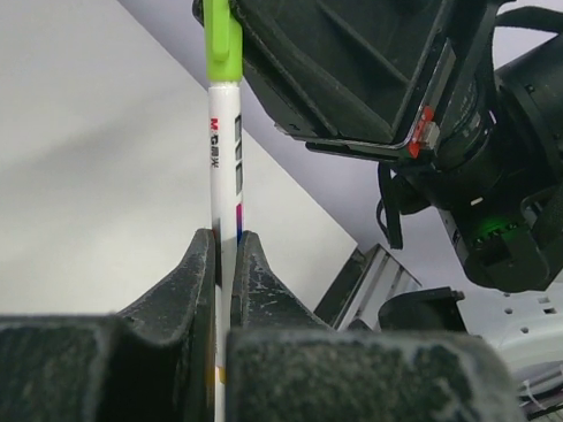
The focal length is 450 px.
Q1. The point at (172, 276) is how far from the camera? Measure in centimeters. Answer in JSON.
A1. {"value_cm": 10}

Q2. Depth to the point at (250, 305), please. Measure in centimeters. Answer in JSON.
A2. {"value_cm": 9}

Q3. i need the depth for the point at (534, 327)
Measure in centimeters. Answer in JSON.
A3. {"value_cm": 38}

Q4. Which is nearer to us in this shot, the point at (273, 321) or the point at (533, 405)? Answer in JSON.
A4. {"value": "point at (273, 321)"}

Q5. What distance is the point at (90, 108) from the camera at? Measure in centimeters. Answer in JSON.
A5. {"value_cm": 51}

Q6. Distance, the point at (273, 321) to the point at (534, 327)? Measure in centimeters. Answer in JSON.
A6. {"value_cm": 37}

